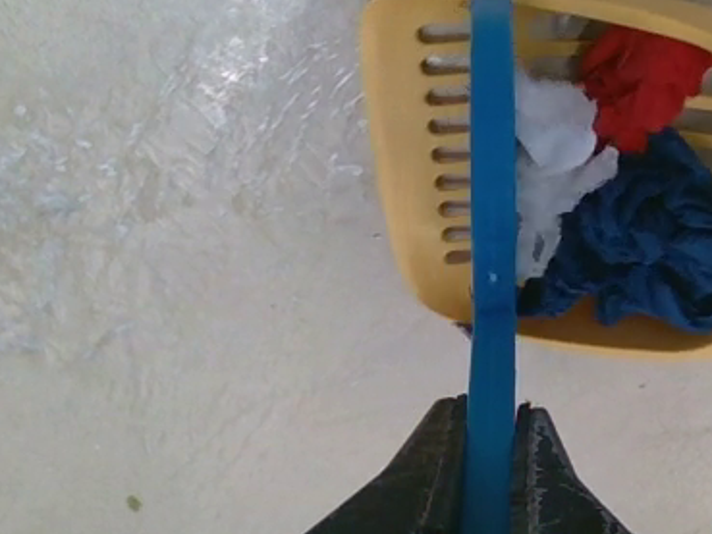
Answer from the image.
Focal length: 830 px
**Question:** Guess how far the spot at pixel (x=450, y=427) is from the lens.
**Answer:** roughly 12.7cm

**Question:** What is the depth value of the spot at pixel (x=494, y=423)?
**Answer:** roughly 12.1cm

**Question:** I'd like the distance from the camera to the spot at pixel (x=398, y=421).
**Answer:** roughly 29.6cm

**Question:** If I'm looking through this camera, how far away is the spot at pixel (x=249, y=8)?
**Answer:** roughly 21.1cm

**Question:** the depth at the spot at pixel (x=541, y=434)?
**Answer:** roughly 12.0cm

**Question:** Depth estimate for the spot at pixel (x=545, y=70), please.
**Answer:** roughly 18.9cm

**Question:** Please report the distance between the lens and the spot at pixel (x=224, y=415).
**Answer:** roughly 30.1cm

